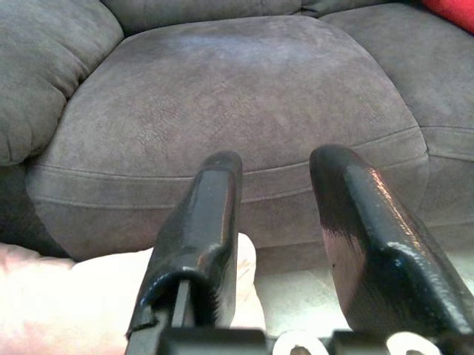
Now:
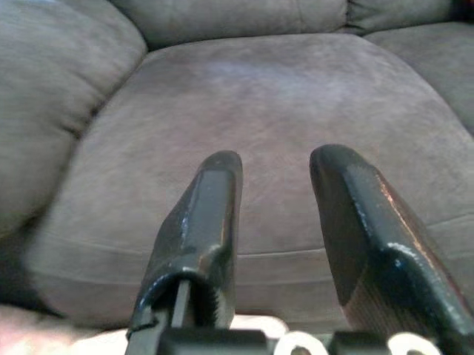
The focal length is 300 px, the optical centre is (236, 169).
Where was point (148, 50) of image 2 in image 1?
[125, 36]
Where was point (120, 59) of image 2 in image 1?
[100, 39]
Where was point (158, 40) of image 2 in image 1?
[134, 25]
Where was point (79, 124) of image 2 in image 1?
[69, 86]
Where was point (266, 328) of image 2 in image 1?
hidden
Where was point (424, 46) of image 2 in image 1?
[364, 21]
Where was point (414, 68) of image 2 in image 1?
[353, 37]
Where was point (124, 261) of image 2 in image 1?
[113, 186]
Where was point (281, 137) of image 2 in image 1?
[238, 85]
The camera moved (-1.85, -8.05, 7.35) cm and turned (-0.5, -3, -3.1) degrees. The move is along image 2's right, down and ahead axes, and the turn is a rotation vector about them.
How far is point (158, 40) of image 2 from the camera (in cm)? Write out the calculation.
In image 1: (134, 25)
Lens distortion: small
With the camera's turn undone = (134, 25) rotated by (0.5, 3, 3.1) degrees = (159, 19)
Parallax in y = 19 − 40 = -21 px
Pixels from centre = 19 − 169 = -150 px
Depth = (focal length × move down − pixels from centre × move ahead) / parallax = (300 × (-8.05) − (-150) × 7.35) / (-21) = (-2415 − (-1102.5)) / (-21) = -1312.5 / (-21) = 62.5 cm
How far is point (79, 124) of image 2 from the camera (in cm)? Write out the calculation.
In image 1: (69, 86)
Lens distortion: small
With the camera's turn undone = (69, 86) rotated by (0.5, 3, 3.1) degrees = (93, 77)
Parallax in y = 77 − 124 = -47 px
Pixels from centre = 77 − 169 = -92 px
Depth = (focal length × move down − pixels from centre × move ahead) / parallax = (300 × (-8.05) − (-92) × 7.35) / (-47) = (-2415 − (-676.2)) / (-47) = -1738.8 / (-47) = 37.0 cm
